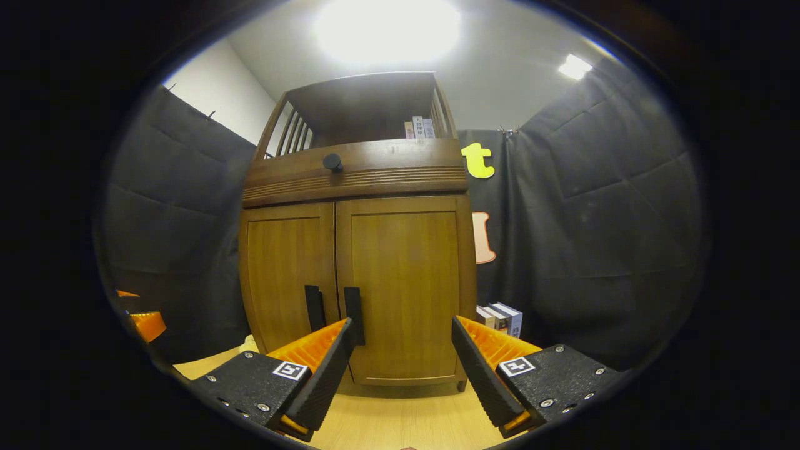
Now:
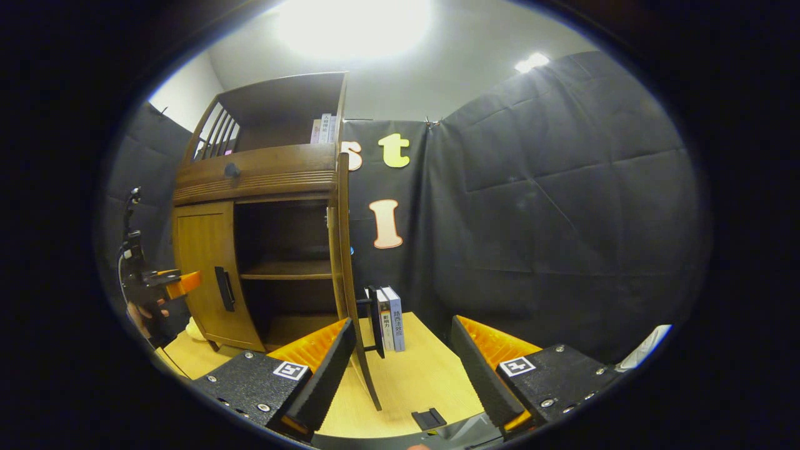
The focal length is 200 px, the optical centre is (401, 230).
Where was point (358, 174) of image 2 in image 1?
hidden
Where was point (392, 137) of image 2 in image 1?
[473, 146]
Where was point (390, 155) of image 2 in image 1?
[475, 166]
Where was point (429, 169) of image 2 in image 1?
[516, 178]
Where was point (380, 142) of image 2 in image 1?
[462, 152]
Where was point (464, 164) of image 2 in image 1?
[556, 170]
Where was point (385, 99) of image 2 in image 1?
[455, 109]
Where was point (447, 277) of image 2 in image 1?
[546, 290]
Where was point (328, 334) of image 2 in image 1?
on the gripper
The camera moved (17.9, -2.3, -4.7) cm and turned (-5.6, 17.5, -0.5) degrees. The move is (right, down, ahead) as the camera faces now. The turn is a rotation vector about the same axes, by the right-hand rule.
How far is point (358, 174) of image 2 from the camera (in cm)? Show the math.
Match in image 1: hidden, so can't triangulate
Depth ≈ 119.0 cm
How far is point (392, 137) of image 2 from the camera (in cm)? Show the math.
Match in image 1: (473, 146)
Lens distortion: too large to triangulate
Depth ≈ 126.3 cm
